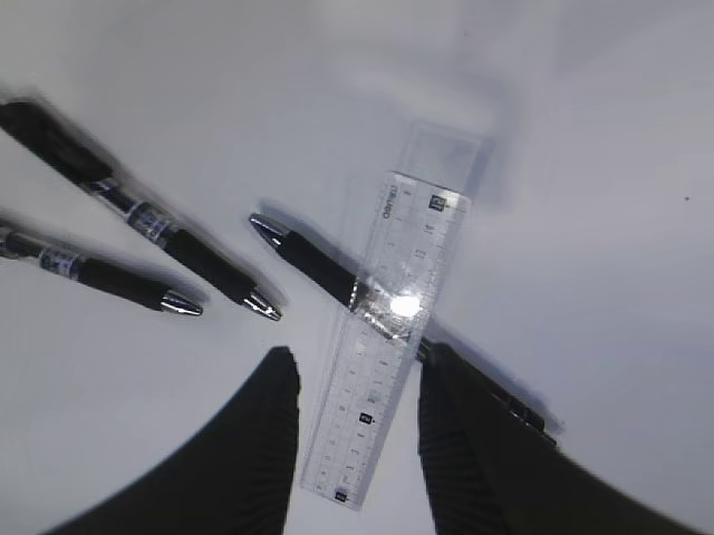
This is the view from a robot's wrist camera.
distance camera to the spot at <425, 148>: 19.3 centimetres
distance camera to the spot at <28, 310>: 26.0 centimetres
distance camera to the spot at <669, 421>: 20.6 centimetres
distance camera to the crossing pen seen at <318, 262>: 20.8 centimetres
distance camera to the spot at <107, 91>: 21.4 centimetres
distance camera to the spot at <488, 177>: 19.1 centimetres
